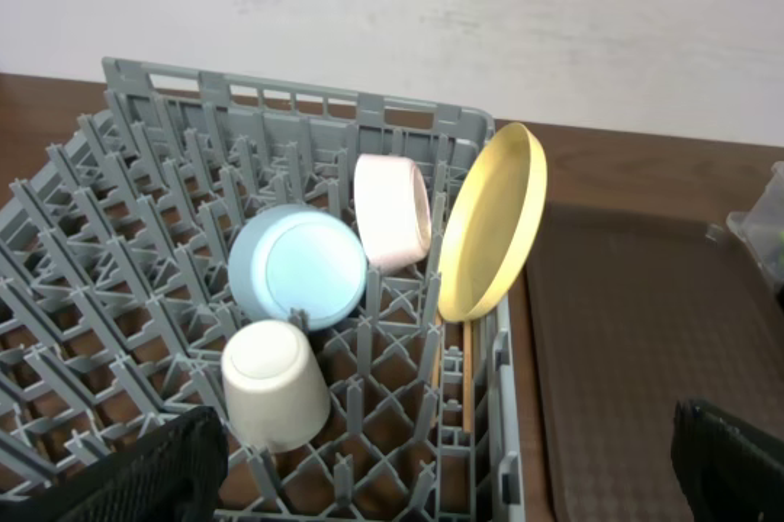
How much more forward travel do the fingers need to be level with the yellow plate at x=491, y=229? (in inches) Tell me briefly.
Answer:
That'd be 13.8 inches.
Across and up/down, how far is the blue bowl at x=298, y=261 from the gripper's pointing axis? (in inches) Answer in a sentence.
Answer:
Move the gripper 4.5 inches to the left and 3.7 inches down.
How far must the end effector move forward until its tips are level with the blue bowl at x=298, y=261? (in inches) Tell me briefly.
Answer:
That'd be 10.6 inches.
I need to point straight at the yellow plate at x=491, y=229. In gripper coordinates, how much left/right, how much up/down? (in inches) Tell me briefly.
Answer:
You'd move 1.9 inches to the right and 3.9 inches down.
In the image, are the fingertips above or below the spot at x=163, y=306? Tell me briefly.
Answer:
The fingertips appear below the spot at x=163, y=306 in the image.
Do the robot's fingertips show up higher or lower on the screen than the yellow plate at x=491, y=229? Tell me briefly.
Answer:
In the 2D image, the robot's fingertips appear lower than the yellow plate at x=491, y=229.
